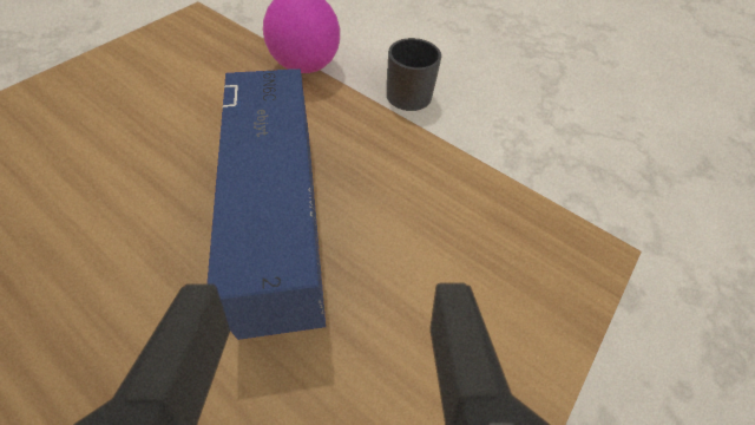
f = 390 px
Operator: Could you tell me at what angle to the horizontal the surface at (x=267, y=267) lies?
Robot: 0 degrees.
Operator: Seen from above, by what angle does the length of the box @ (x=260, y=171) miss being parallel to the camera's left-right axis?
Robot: 81 degrees.
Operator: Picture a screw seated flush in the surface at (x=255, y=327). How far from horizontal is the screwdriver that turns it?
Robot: 0 degrees.
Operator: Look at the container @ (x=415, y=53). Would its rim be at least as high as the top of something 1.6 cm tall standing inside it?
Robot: Yes.
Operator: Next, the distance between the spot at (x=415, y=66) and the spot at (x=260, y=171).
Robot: 16.9 cm.
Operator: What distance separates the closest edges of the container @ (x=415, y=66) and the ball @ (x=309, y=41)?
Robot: 4.0 cm.
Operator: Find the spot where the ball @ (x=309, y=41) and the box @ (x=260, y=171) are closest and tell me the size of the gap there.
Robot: 4.6 cm.
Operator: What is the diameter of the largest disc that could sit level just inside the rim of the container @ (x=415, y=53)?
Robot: 3.3 cm.
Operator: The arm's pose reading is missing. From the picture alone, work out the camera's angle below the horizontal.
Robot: 55 degrees.
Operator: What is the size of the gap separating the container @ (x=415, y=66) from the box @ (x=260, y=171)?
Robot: 6.6 cm.
